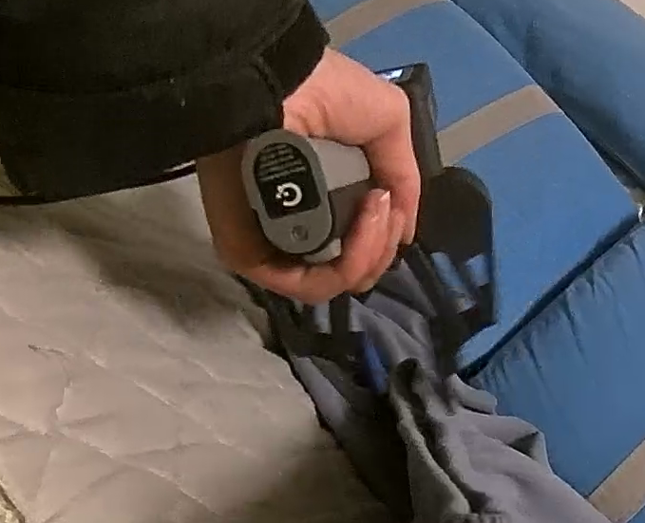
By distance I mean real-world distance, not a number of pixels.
* **Euclidean the spot at pixel 606,80–the spot at pixel 419,212:** 0.632 m
* **Euclidean the spot at pixel 7,377–the spot at pixel 373,5:** 0.745 m
* **Euclidean the spot at pixel 443,106–the spot at pixel 18,315:** 0.622 m
* **closer: the spot at pixel 443,106 or the spot at pixel 18,315:** The spot at pixel 18,315
* **foreground pick, the spot at pixel 373,5 vs the spot at pixel 7,377:** The spot at pixel 7,377
* **camera range to the spot at pixel 419,212:** 0.345 m
* **the spot at pixel 606,80 range from camera:** 0.850 m
* **depth to the spot at pixel 349,3:** 0.851 m
